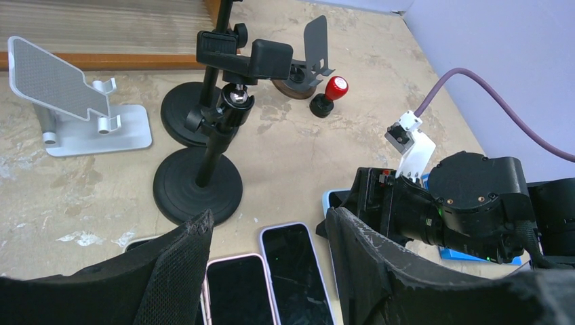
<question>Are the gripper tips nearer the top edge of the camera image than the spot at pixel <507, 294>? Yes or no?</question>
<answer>Yes</answer>
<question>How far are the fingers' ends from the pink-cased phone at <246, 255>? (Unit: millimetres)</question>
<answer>238 millimetres</answer>
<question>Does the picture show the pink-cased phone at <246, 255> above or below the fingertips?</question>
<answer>Below</answer>
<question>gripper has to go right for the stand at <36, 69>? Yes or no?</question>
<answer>No</answer>
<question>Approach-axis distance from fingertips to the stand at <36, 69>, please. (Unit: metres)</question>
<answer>0.156 metres</answer>
